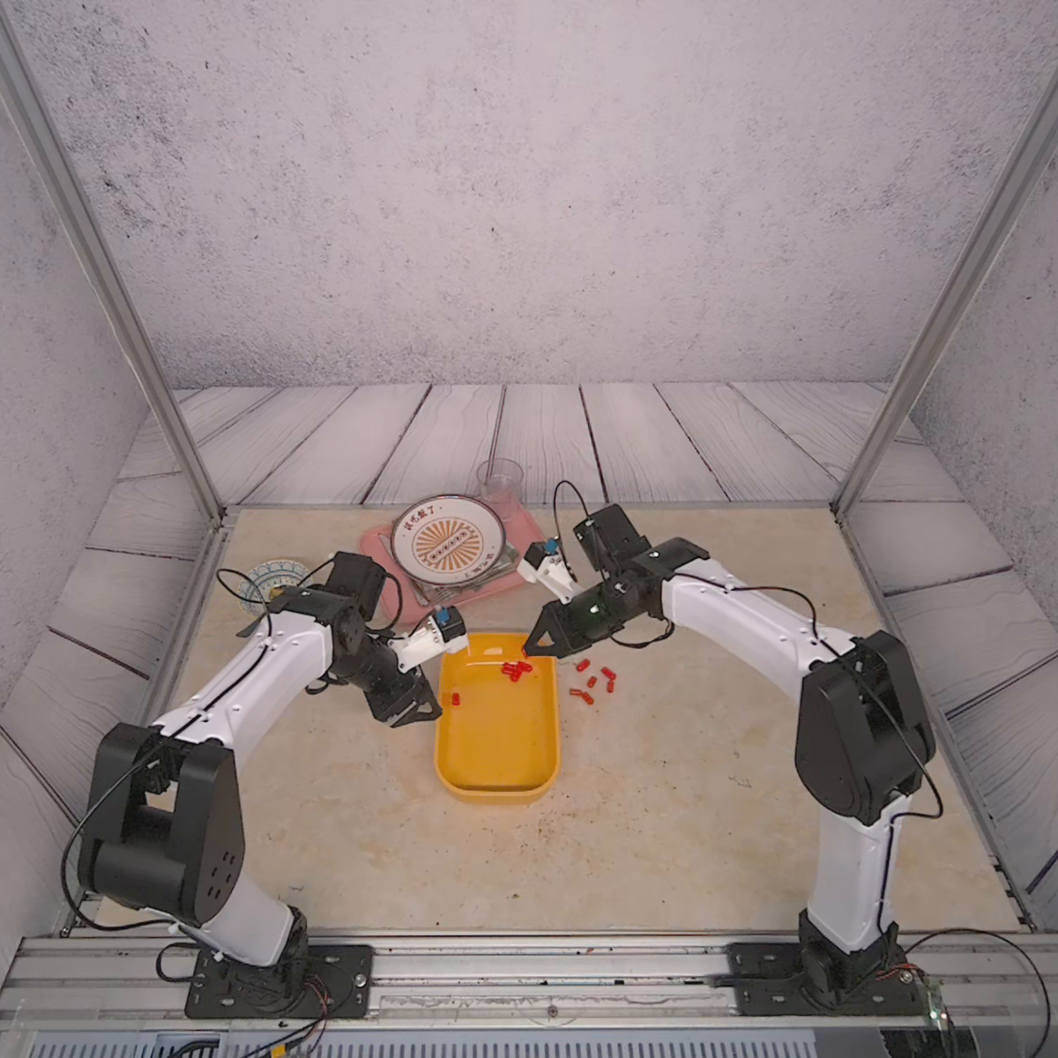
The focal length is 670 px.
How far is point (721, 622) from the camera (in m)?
0.61
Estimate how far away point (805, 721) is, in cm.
52.5
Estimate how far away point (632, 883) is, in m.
0.82
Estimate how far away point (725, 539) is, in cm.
119.4
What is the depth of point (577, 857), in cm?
84.1
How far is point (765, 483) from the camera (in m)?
1.25
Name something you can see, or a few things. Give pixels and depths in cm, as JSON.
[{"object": "white plate orange sunburst pattern", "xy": [450, 540], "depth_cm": 116.3}, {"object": "aluminium front rail", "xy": [968, 976], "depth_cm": 75.9}, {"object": "clear plastic cup", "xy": [500, 480], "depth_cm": 122.1}]
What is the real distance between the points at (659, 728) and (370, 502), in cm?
66.7
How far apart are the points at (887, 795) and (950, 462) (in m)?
0.68
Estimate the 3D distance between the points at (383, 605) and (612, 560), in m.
0.47
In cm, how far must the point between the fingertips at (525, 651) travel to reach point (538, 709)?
12.4
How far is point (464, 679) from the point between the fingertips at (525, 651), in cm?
16.0
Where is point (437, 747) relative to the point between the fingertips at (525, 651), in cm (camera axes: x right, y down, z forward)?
-11.6, 12.3, -1.4
